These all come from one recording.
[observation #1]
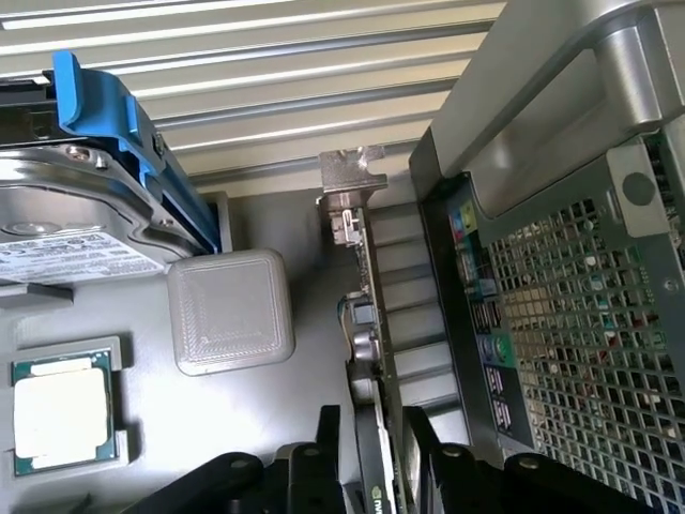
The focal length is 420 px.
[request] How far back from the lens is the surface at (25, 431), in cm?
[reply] around 20.4 cm
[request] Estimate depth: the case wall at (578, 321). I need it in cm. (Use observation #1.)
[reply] around 14.8 cm
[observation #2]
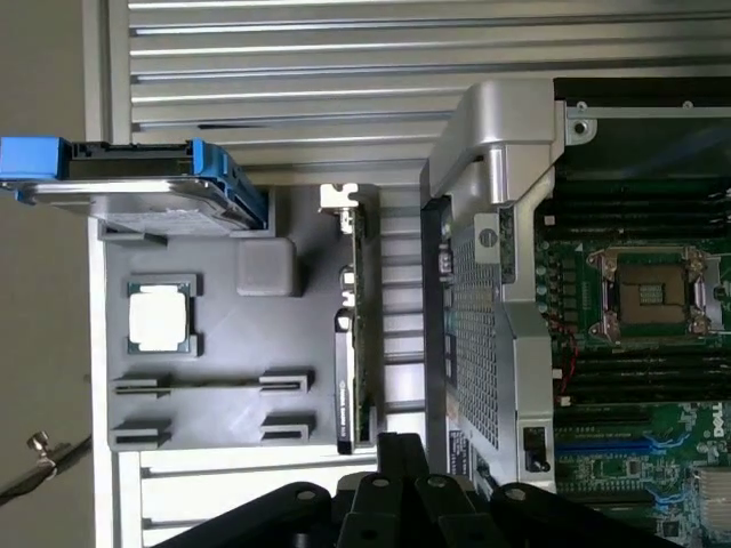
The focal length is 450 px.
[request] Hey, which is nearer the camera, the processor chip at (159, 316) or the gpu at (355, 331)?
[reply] the gpu
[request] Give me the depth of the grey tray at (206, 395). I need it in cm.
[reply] around 34.8 cm
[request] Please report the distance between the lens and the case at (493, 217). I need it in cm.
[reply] around 21.4 cm
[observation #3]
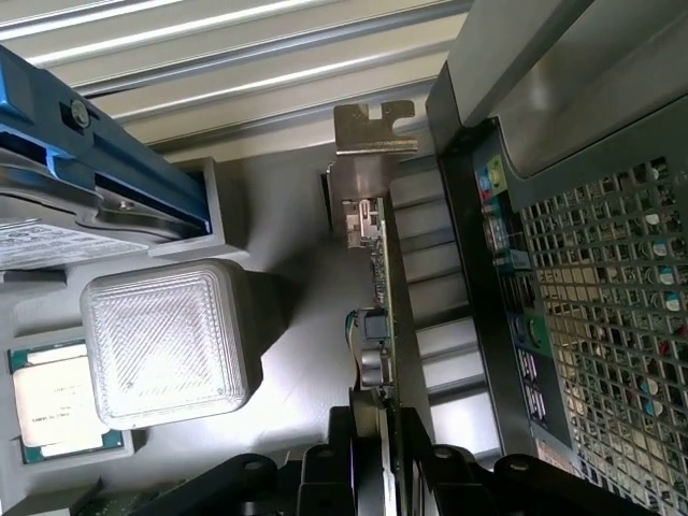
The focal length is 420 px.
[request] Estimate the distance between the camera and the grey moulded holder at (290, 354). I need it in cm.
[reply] around 21.6 cm
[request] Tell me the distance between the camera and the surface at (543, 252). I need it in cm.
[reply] around 15.7 cm
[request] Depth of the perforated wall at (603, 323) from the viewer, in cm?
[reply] around 12.9 cm
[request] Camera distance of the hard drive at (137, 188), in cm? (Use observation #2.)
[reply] around 21.5 cm
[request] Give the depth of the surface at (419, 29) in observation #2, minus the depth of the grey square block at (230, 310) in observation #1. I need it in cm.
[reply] 27.5 cm
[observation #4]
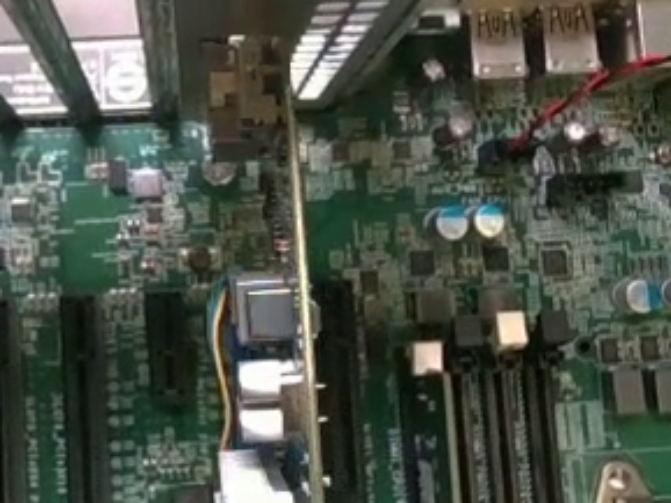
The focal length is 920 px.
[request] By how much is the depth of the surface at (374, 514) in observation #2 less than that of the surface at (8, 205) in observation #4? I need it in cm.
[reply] 12.8 cm
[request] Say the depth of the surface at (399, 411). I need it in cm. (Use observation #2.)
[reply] around 36.0 cm
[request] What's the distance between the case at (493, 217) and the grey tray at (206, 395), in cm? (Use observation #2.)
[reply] around 25.8 cm
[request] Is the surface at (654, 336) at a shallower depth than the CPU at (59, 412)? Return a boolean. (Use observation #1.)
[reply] true
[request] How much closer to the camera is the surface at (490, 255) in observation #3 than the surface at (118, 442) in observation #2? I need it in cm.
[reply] 12.1 cm
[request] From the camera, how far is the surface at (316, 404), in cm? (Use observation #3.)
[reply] around 21.5 cm
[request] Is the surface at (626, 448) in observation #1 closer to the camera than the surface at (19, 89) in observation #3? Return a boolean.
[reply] false
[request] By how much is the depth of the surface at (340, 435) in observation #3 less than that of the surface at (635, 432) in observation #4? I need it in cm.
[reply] 12.6 cm
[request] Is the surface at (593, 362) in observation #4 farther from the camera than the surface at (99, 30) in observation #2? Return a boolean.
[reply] false
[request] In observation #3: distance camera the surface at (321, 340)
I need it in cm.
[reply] around 21.6 cm
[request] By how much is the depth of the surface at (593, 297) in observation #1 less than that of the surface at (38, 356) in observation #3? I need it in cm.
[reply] 6.6 cm
